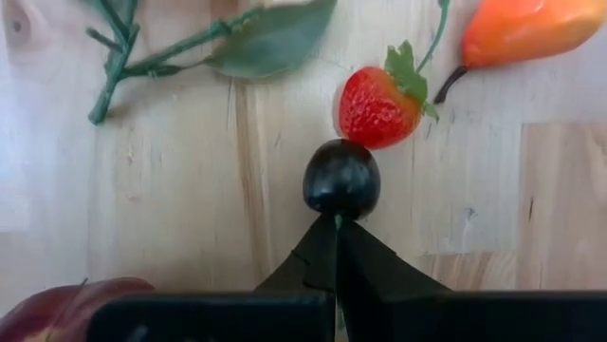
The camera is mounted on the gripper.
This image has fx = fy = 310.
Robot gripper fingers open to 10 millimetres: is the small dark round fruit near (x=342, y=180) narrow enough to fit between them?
nope
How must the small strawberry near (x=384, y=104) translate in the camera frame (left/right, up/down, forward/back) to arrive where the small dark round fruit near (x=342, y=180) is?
13 millimetres to the left, 23 millimetres down and 1 millimetre back
